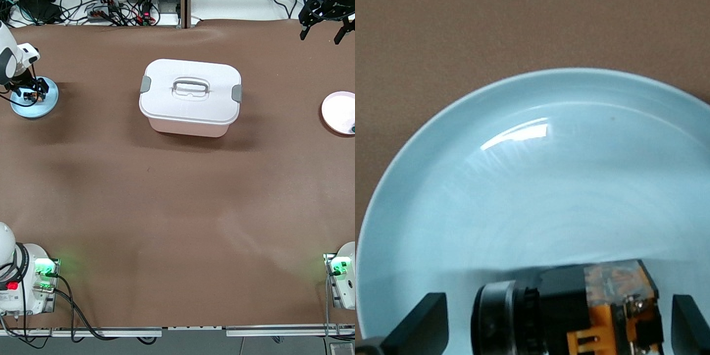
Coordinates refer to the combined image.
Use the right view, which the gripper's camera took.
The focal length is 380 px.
> Say how far the tool tip is from the blue plate at <562, 168>. Round it. Tell me briefly.
Looks like 6 centimeters.
> How far away from the fingertips is the orange switch at <570, 330>? Round it. Tell me briefly.
3 centimeters.
